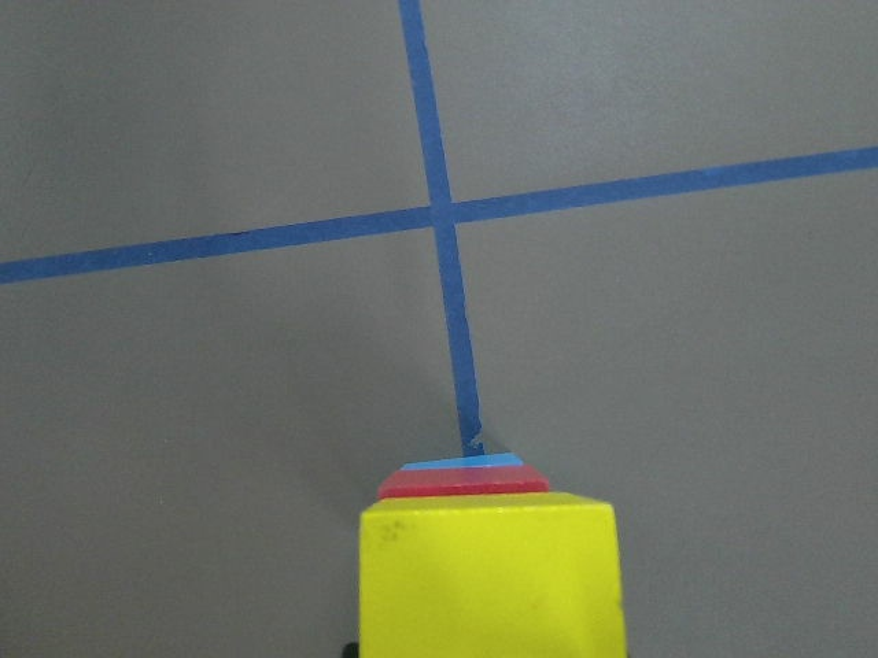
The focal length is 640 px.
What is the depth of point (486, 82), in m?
0.299
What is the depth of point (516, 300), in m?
0.288
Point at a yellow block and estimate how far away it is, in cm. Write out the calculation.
Location: (501, 575)
Edge pixels: (361, 575), (619, 575)
Apparent span = 619 − 361 = 258 px
True span ≈ 5.6 cm
Depth = focal length × true span ÷ apparent span = 640 × 5.6 ÷ 258 = 13.9 cm
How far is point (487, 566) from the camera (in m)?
0.139
